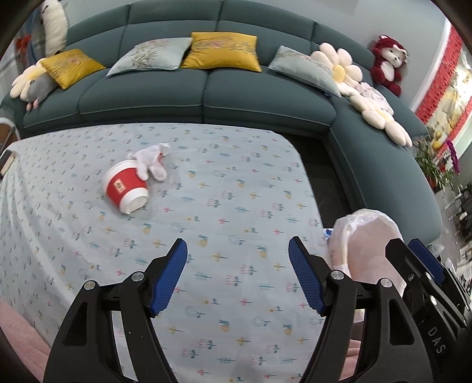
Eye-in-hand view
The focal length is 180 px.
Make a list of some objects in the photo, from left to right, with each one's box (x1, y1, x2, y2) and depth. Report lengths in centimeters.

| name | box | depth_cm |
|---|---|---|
| red paper cup | [104, 160, 149, 214] | 26.3 |
| light blue pillow | [106, 37, 192, 76] | 70.0 |
| white plush toy | [128, 143, 170, 181] | 30.3 |
| yellow pillow | [181, 32, 262, 72] | 76.1 |
| light blue pillow | [268, 46, 341, 98] | 78.4 |
| white plush toy | [311, 43, 412, 147] | 81.6 |

